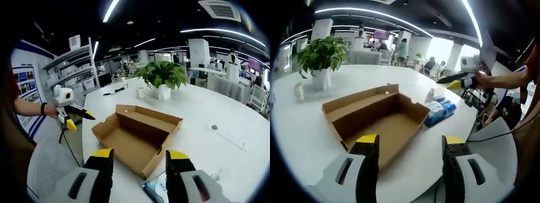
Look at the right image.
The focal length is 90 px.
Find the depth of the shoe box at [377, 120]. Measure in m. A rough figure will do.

0.32 m

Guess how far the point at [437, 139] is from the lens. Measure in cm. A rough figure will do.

32 cm

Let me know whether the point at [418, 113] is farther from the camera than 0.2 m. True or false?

true

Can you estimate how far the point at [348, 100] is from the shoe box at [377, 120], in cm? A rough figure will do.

16 cm

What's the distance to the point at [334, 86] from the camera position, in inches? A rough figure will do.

16 in

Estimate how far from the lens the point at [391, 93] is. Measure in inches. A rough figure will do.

15 in

